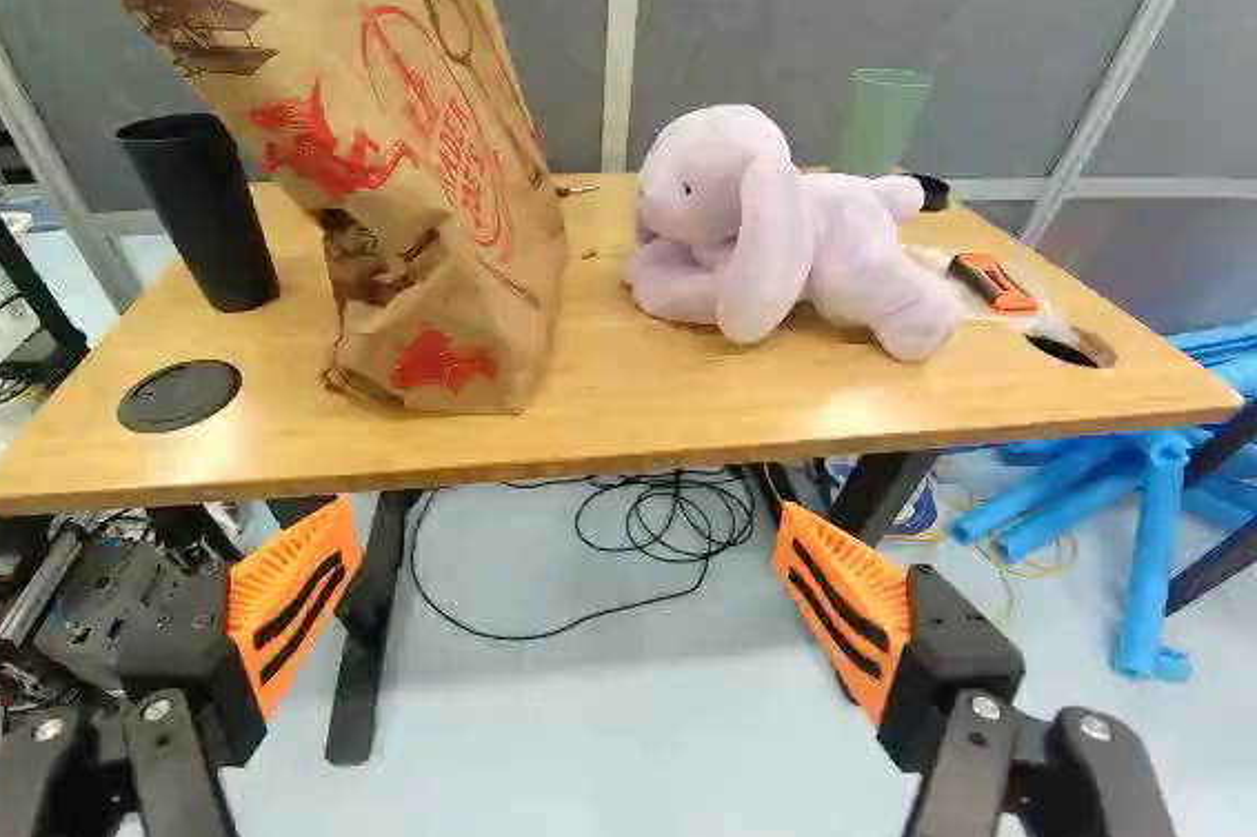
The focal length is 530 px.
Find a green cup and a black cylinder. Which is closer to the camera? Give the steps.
Green cup: at (889, 96), depth ≈ 65.3 cm
Black cylinder: at (183, 154), depth ≈ 44.1 cm
Comparison: 44.1 < 65.3
Answer: black cylinder
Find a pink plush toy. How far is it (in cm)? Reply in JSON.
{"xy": [747, 236], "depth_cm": 41.4}
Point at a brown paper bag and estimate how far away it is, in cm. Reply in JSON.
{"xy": [347, 98], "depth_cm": 26.8}
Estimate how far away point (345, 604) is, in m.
0.88
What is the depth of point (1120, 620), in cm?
102.9
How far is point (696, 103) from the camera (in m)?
0.92
